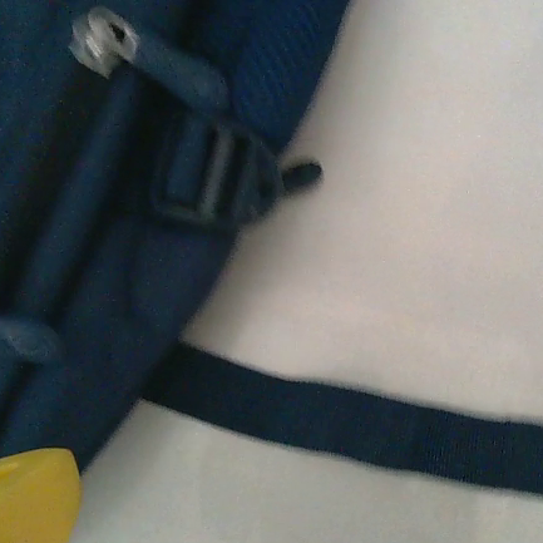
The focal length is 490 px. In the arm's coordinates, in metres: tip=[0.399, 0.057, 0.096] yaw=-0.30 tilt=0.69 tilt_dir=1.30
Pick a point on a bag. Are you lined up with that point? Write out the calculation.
Bag: pixel (100, 147)
Going straight down, the gripper lands at: (328, 449)
Offset right in the image ≈ -0.061 m
Offset up in the image ≈ 0.082 m
Image right, in the arm's axes = (cos(yaw), sin(yaw)) = (cos(-0.30), sin(-0.30)) = (0.955, -0.296)
Image up, in the arm's axes = (-sin(yaw), cos(yaw)) = (0.296, 0.955)
Move = offset right × image right + offset up × image up = -0.061 × (0.955, -0.296) + 0.082 × (0.296, 0.955) = (-0.034, 0.096) m
Goal = tip + move = (0.399, 0.057) + (-0.034, 0.096) = (0.365, 0.153) m
Length of the move = √((-0.034)² + 0.096²) = 0.102 m
Lined up (within 0.02 m)? 0.102 ≥ 0.02, so no
